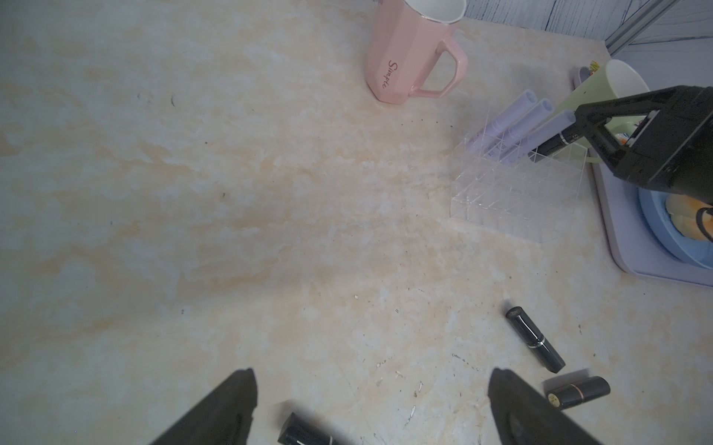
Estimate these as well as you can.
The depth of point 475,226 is 31.3 cm.
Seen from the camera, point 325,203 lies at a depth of 26.4 cm.
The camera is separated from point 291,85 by 29.1 cm.
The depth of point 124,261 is 19.9 cm.
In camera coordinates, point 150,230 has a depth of 21.0 cm.
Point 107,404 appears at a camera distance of 17.5 cm.
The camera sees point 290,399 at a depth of 20.8 cm.
